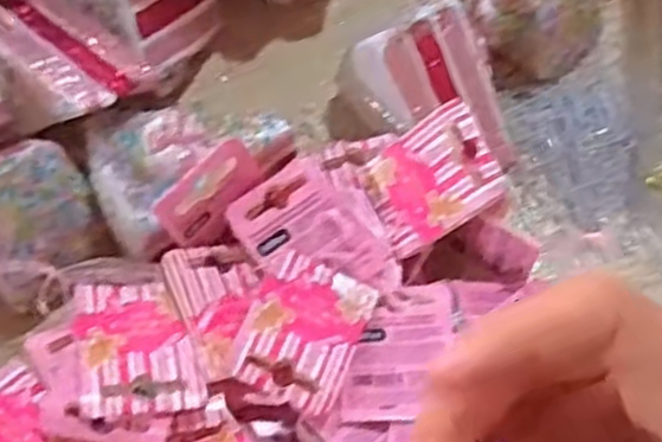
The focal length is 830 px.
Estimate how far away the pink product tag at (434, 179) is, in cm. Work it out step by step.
Edges: (375, 210), (489, 146)
True size ≈ 5.4 cm
Apparent size = √((489 - 375)² + (210 - 146)²) = 131 px
Distance from the camera = focal length · true size / apparent size = 830 · 5.4 / 131 = 34.2 cm
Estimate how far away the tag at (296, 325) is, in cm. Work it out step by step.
Edges: (324, 264), (265, 405)
True size ≈ 6.0 cm
Apparent size = √((324 - 265)² + (405 - 264)²) = 153 px
Distance from the camera = focal length · true size / apparent size = 830 · 6.0 / 153 = 32.5 cm
